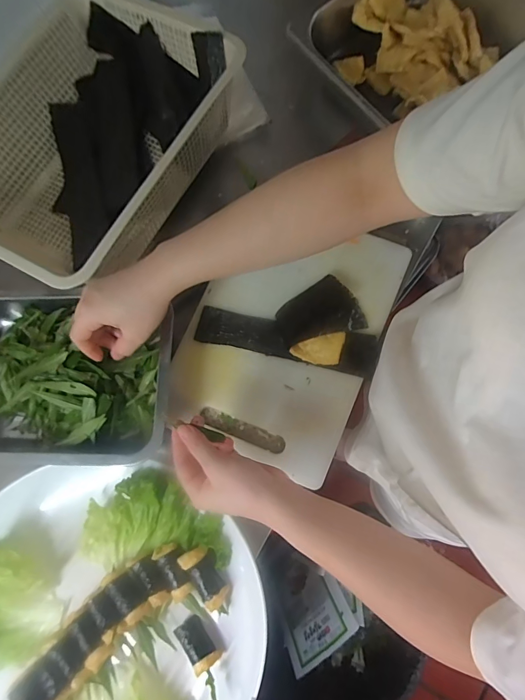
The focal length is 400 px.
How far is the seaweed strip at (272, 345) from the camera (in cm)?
47.1
